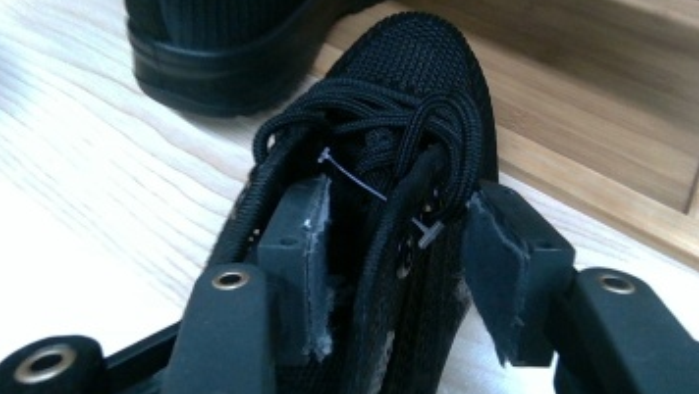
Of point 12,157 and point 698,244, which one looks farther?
point 12,157

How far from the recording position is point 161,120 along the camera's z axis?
249 millimetres

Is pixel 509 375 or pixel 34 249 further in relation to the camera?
pixel 34 249

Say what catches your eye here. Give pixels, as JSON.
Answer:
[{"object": "laces", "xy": [370, 126]}]

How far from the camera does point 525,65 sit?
258 mm

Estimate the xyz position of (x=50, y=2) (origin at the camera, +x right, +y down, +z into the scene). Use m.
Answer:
(-0.211, -0.137, 0.305)

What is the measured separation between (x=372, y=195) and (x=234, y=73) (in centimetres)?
11.9

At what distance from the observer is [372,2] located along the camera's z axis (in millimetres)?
286

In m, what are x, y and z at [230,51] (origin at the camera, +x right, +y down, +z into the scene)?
(-0.055, -0.067, 0.198)

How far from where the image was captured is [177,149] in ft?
0.78

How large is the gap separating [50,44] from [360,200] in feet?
0.91

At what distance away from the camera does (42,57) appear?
0.28 metres

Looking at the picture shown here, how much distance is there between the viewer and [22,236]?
0.21 meters

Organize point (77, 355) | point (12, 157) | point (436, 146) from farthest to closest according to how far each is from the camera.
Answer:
point (12, 157) → point (436, 146) → point (77, 355)

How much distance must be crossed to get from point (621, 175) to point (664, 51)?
0.357ft

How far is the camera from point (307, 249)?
77mm

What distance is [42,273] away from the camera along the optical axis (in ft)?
0.67

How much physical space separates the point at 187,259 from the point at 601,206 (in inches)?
7.94
